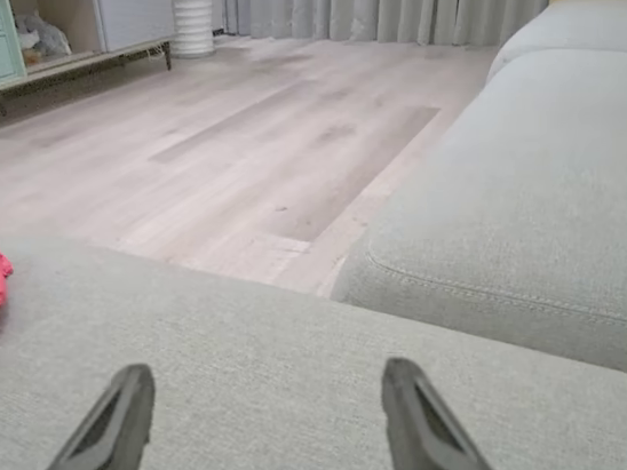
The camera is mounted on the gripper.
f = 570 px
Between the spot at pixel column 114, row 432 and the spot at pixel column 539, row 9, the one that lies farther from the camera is the spot at pixel column 539, row 9.
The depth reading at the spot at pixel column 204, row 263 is 1.3m.
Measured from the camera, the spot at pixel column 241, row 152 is 1.9m away.
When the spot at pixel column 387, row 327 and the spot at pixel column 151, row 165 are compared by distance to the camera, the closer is the spot at pixel column 387, row 327.
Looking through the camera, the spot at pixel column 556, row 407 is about 0.3m away.
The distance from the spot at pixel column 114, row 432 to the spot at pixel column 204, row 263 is 1.2m.
